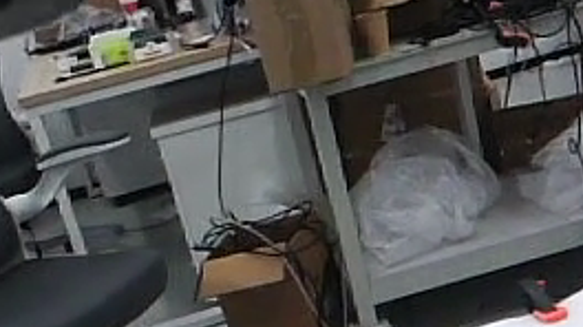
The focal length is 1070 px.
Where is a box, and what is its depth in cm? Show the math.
Location: (299, 16)
Edge pixels: (257, 43), (349, 22)
Span in the image = sqrt((349 - 257)**2 + (43 - 22)**2) = 94 px
Real span ~ 19.3 cm
Depth = focal length * real span / span in the image = 1070 * 19.3 / 94 = 219.7 cm
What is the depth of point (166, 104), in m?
2.938
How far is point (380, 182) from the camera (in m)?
2.539
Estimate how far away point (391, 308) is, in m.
2.616
